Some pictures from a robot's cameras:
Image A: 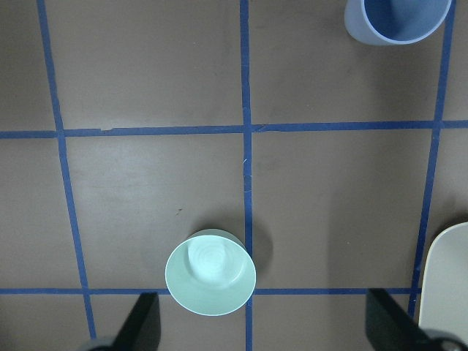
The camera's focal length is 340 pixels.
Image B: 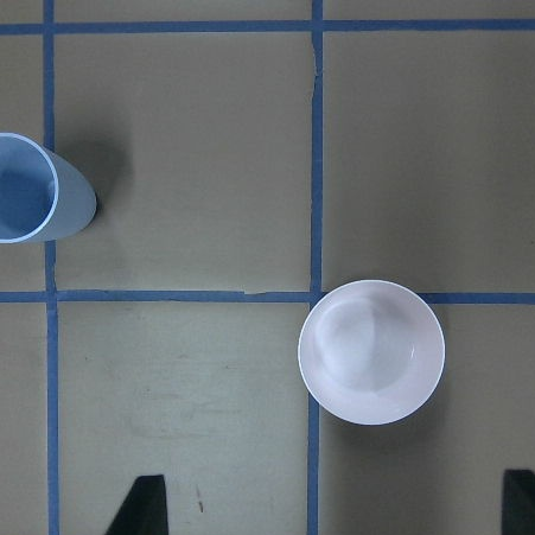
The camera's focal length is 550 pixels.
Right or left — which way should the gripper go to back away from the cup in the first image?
left
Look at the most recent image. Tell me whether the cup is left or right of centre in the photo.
left
